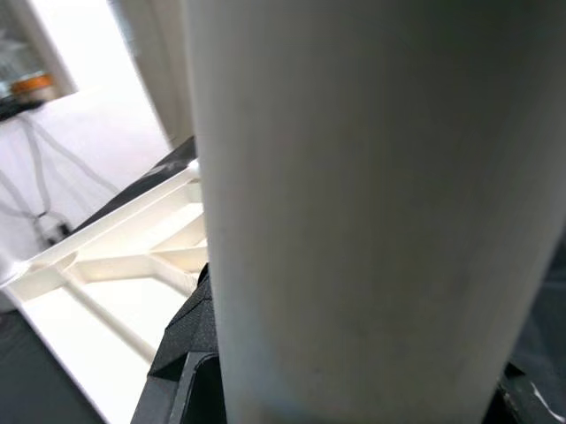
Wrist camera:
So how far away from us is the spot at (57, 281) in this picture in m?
0.35
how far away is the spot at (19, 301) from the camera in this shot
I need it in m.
0.34
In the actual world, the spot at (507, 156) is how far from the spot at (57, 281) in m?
0.41
